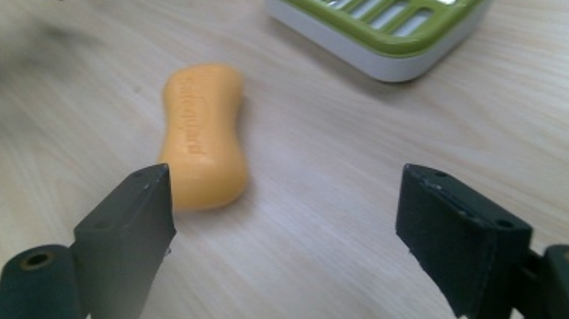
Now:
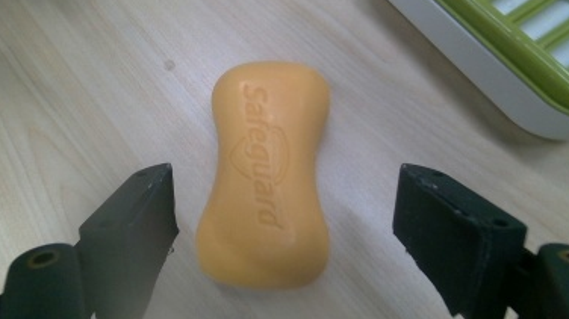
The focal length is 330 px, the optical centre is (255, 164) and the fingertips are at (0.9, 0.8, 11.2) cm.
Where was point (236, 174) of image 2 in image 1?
[174, 129]
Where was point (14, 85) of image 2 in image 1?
[24, 122]
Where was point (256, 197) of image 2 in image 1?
[186, 139]
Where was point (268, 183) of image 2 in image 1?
[195, 129]
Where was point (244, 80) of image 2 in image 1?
[179, 76]
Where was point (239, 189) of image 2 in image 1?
[176, 137]
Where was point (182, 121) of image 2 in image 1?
[146, 122]
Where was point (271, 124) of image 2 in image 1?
[196, 96]
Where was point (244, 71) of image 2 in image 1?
[179, 72]
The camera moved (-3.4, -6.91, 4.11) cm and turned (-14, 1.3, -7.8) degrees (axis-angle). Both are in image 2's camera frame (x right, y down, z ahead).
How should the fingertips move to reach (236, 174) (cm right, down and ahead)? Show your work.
Match in image 1: (174, 129)
Lens distortion: small
Corrected for the turn = (174, 129) rotated by (14, -1.3, 7.8) degrees = (172, 31)
Parallax in y = 31 − 174 = -143 px
Pixels from centre = 31 − 164 = -133 px
Depth = (focal length × move down − pixels from centre × move ahead) / parallax = (330 × (-6.91) − (-133) × 4.11) / (-143) = (-2280.3 − (-546.63)) / (-143) = -1733.67 / (-143) = 12.1 cm
Right of the camera = (x − centre x) × depth / focal length = (236 − 255) × 12.1 / 330 = -0.7 cm
Down from the camera = (y − centre y) × depth / focal length = (174 − 164) × 12.1 / 330 = 0.4 cm
From the fingertips = (right, down, depth) − fingertips = (-0.7, 0.4, 12.1) − (0.9, 0.8, 11.2) = (-1.6, -0.4, 0.9) cm
Between the fingers? maybe
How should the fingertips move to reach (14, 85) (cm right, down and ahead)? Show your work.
Match in image 1: (24, 122)
Lens distortion: small
Corrected for the turn = (24, 122) rotated by (14, -1.3, 7.8) degrees = (8, -1)
Parallax in y = -1 − 85 = -86 px
Pixels from centre = -1 − 164 = -165 px
Depth = (focal length × move down − pixels from centre × move ahead) / parallax = (330 × (-6.91) − (-165) × 4.11) / (-86) = (-2280.3 − (-678.15)) / (-86) = -1602.15 / (-86) = 18.6 cm
Right of the camera ≈ -13.8 cm
Down from the camera ≈ -4.5 cm
From the fingertips = (right, down, depth) − fingertips = (-13.8, -4.5, 18.6) − (0.9, 0.8, 11.2) = (-14.7, -5.3, 7.4) cm
Between the fingers? no
